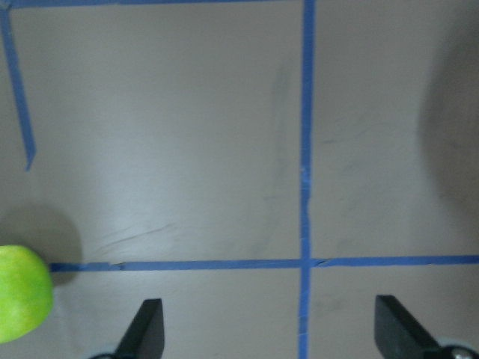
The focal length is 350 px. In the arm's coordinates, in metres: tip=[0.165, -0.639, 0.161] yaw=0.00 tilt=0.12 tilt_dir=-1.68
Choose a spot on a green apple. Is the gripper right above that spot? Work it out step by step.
Green apple: at (25, 280)
Spot straight below the gripper: (256, 203)
Error right in the picture ≈ -0.195 m
Error up in the picture ≈ -0.051 m
Picture right, in the arm's axes = (cos(yaw), sin(yaw)) = (cos(0.00), sin(0.00)) = (1.000, 0.000)
Picture up, in the arm's axes = (-sin(yaw), cos(yaw)) = (0.000, 1.000)
Move = error right × picture right + error up × picture up = -0.195 × (1.000, 0.000) + (-0.051) × (0.000, 1.000) = (-0.195, -0.051) m
Goal = tip + move = (0.165, -0.639) + (-0.195, -0.051) = (-0.030, -0.690) m
Length of the move = √((-0.195)² + (-0.051)²) = 0.202 m
Lined up (within 0.02 m)? 0.202 ≥ 0.02, so no
